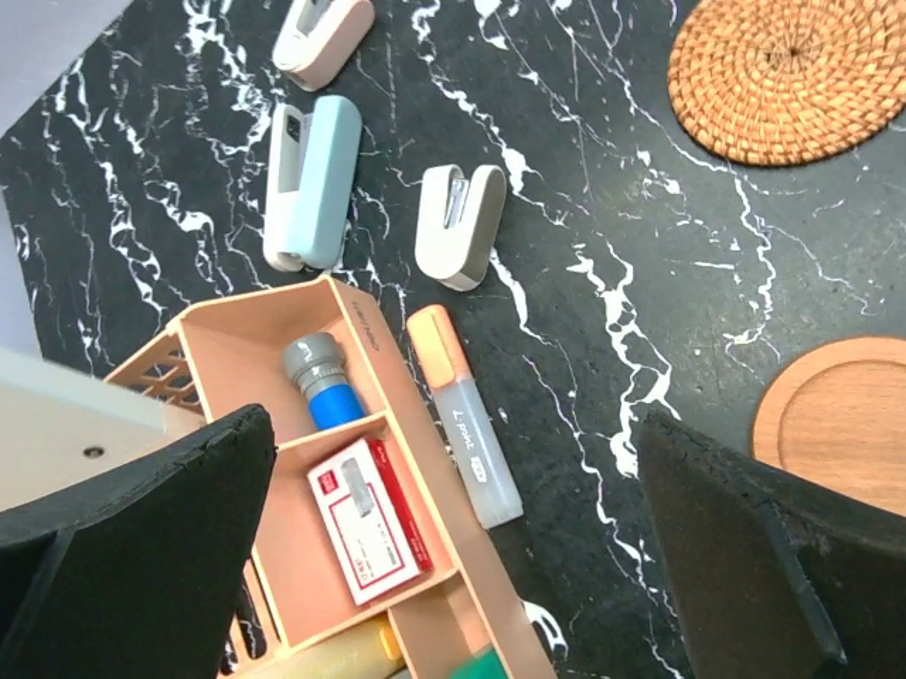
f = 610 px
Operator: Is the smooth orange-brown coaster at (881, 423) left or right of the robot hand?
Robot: Right.
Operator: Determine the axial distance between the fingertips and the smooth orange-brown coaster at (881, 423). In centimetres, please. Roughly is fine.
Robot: ~5 cm.
